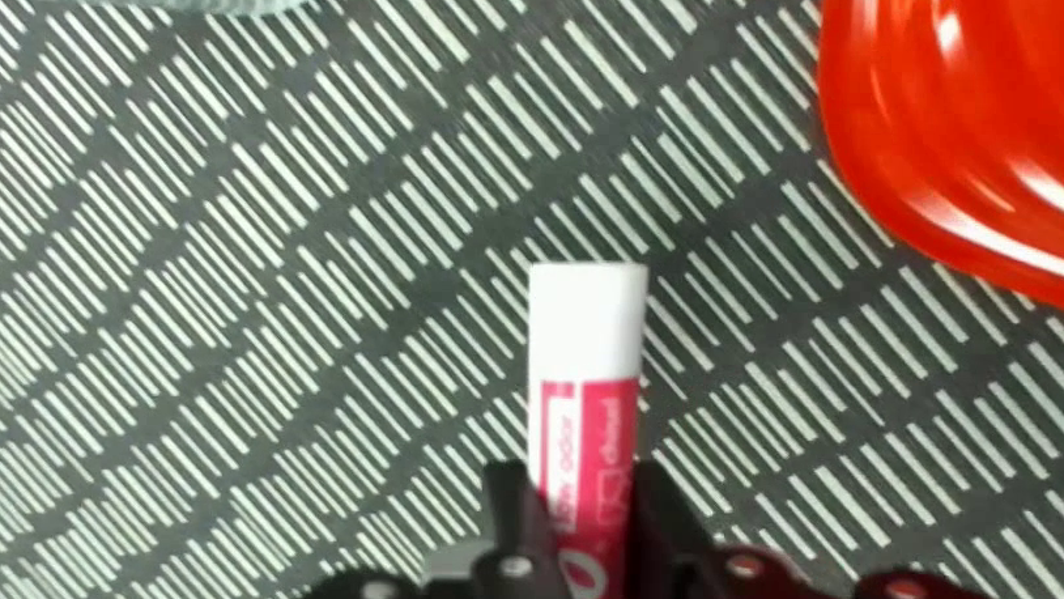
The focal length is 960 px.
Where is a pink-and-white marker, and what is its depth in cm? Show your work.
Location: (586, 351)
Endpoints: (528, 452), (633, 460)
Apparent size = sqrt((633 - 528)**2 + (460 - 452)**2) = 105 px
True size ~ 1.7 cm
Distance from the camera = focal length * true size / apparent size = 960 * 1.7 / 105 = 15.5 cm
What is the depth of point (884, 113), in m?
0.219
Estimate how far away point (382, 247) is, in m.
0.277
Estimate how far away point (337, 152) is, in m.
0.272
